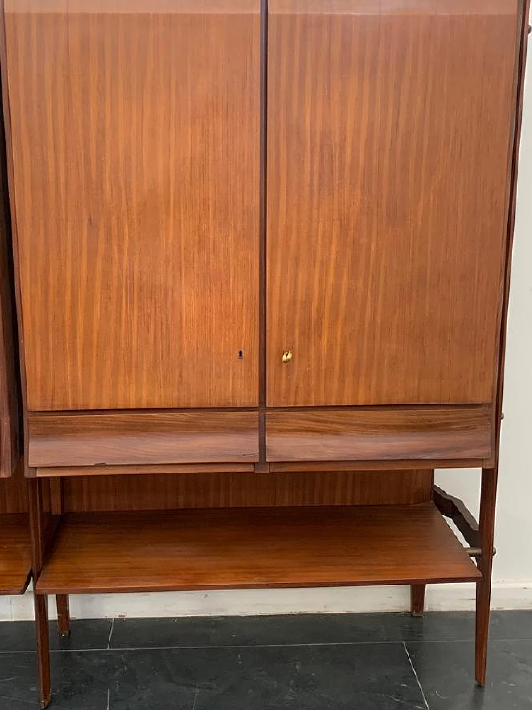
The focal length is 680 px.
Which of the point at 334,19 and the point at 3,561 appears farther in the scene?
the point at 3,561

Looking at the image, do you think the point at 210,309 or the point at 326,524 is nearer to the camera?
the point at 210,309

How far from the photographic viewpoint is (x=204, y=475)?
6.68ft

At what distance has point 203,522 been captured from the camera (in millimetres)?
1977

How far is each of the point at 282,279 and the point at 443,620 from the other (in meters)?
1.30

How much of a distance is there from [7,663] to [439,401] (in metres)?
1.41

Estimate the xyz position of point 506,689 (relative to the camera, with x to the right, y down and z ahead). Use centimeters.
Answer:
(65, 90, 188)

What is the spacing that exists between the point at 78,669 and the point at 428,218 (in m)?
1.53

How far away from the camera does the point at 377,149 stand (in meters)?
1.48

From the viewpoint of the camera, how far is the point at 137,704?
1787 millimetres

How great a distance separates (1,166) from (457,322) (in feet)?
3.60

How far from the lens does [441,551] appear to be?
6.03 ft

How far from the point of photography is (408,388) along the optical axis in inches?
63.1

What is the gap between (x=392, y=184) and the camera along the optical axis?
150cm

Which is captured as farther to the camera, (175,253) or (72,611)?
(72,611)

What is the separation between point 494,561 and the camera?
7.30 ft

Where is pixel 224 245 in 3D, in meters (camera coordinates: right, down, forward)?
(-0.09, -0.24, 1.49)

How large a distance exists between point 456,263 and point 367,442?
46cm

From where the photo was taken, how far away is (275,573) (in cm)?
174

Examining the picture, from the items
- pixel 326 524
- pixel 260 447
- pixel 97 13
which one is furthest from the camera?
pixel 326 524

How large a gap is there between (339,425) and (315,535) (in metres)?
0.46

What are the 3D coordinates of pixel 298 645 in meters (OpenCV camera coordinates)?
(0.10, 0.86, 2.03)

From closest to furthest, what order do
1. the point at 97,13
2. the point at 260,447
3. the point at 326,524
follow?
the point at 97,13 → the point at 260,447 → the point at 326,524
